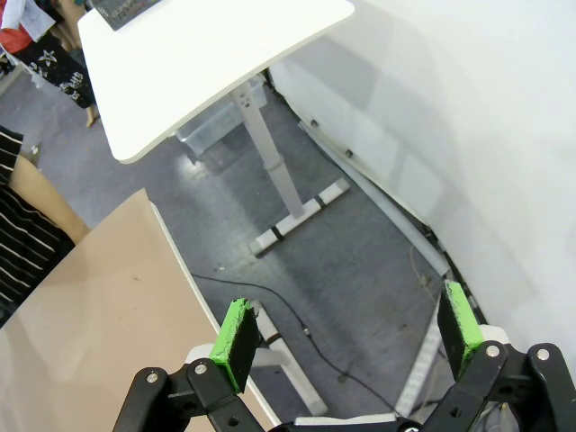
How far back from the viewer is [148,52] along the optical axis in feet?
2.297

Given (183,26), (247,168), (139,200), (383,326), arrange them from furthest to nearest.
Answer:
(247,168), (383,326), (183,26), (139,200)

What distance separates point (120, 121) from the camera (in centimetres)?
58.8

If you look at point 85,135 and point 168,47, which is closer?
point 168,47

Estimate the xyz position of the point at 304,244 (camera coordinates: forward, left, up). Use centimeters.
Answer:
(157.9, -10.3, -8.8)

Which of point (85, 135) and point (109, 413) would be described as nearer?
point (109, 413)

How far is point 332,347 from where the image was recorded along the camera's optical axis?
4.397ft

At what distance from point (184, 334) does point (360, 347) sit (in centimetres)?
109.6

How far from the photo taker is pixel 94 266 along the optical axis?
475 millimetres

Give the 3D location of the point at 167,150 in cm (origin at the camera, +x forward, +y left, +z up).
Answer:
(201.5, 75.2, 49.1)

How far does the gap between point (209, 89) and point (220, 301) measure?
1156 millimetres

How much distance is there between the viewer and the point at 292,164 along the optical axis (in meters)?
1.801

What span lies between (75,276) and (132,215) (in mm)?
149

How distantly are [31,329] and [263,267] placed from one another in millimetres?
1175

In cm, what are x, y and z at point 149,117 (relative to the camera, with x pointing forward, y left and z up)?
(56.9, 25.5, 20.7)

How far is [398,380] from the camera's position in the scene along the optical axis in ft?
3.991

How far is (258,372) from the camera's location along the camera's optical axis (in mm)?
1342

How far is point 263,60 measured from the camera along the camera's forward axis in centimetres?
57.9

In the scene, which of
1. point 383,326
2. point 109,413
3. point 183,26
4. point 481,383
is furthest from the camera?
point 383,326

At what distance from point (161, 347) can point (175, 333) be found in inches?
1.14

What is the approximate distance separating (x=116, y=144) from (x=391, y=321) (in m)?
1.246

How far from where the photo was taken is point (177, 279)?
435 mm

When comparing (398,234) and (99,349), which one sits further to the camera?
(398,234)
